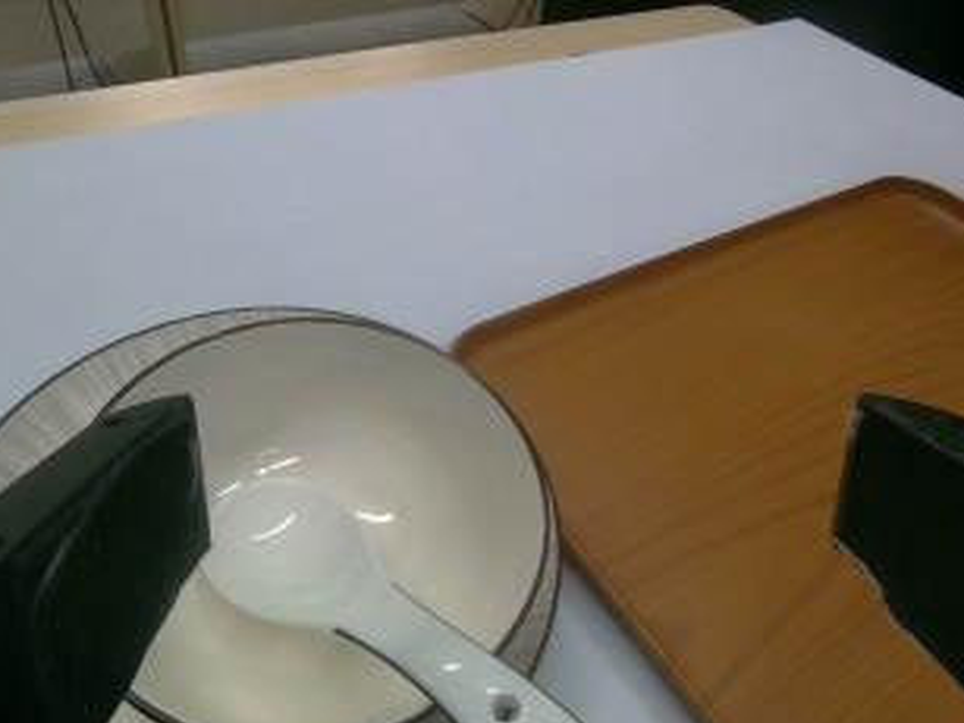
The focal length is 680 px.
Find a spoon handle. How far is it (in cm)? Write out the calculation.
Position in the image: (510, 718)
Edges: (450, 716), (495, 659)
Span in pixels = sqrt((495 - 450)^2 + (716 - 659)^2) = 73 px
Physical span: about 1.4 cm
Depth = focal length * physical span / span in pixels = 680 * 1.4 / 73 = 13.0 cm
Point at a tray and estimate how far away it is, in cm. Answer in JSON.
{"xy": [676, 375], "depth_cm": 30.5}
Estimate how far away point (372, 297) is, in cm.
32.2
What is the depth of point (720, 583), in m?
0.237
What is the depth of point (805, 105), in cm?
53.1
